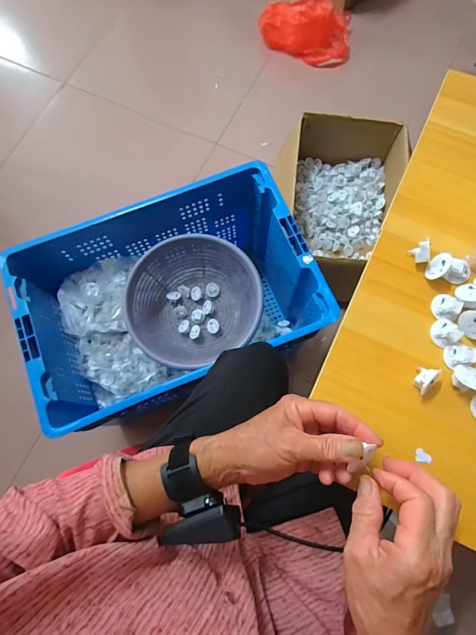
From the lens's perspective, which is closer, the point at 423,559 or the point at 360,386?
the point at 423,559

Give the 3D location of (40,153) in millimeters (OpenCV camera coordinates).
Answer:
(-680, -558, 1231)

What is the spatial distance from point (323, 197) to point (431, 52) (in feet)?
2.631

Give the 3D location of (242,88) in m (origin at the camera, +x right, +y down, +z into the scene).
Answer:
(0.021, -0.784, 1.223)

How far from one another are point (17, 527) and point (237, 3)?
197.4 cm

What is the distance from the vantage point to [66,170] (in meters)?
1.301

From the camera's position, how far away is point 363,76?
1302 mm

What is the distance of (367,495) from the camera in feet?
0.856

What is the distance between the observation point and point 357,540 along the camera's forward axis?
23.9 centimetres

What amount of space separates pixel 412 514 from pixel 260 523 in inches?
10.71

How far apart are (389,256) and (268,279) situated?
1.841 feet

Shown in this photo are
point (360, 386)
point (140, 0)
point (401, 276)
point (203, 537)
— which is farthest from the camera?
point (140, 0)

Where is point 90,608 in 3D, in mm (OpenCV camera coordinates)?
(-120, 238, 256)

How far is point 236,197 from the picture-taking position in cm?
80.2

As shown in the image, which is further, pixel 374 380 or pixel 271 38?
pixel 271 38

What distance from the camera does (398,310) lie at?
383 millimetres

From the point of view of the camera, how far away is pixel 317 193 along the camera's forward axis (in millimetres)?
1030

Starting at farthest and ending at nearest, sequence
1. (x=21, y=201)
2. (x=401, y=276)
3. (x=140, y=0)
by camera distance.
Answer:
(x=140, y=0) → (x=21, y=201) → (x=401, y=276)

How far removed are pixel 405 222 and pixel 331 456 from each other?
0.309 m

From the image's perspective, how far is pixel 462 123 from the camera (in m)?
0.464

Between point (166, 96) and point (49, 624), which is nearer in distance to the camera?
point (49, 624)

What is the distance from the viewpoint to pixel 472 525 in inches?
12.03

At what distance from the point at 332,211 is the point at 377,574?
0.950 m
